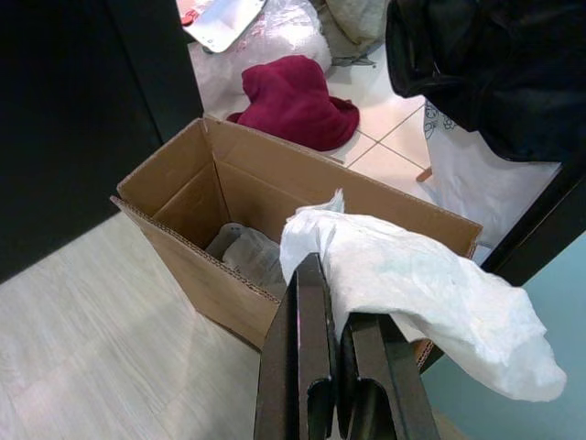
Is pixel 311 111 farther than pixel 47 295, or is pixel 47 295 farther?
pixel 311 111

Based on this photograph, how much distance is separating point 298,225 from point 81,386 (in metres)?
0.772

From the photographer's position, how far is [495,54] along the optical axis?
460mm

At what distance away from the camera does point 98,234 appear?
2.972ft

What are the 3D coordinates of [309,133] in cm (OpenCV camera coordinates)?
(4.4, -22.5, 100.4)

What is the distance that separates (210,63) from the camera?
1.062 metres

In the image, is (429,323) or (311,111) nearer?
(429,323)

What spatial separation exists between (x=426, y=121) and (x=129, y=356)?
73.6 cm

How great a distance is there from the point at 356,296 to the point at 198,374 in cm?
71.9

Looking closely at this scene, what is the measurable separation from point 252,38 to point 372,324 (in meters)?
1.101

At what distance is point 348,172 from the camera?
1.504 ft

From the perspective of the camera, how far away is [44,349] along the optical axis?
29.22 inches

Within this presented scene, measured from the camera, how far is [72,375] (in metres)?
0.711

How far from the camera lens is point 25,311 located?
790 millimetres

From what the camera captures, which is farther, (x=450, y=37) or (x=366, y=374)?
(x=450, y=37)

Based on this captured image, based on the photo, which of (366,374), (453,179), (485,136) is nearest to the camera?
(366,374)

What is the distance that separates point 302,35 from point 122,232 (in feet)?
2.342

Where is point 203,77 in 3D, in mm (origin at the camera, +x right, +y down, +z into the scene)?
(-265, -409, 1089)

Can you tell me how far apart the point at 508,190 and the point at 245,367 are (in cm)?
55.4

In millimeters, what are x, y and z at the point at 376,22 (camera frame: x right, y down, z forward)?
(256, -599, 1141)

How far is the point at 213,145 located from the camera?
57.8 centimetres

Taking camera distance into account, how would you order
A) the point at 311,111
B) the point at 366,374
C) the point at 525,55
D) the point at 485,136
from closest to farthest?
the point at 366,374, the point at 525,55, the point at 485,136, the point at 311,111

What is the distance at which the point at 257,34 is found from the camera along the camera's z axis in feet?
3.383
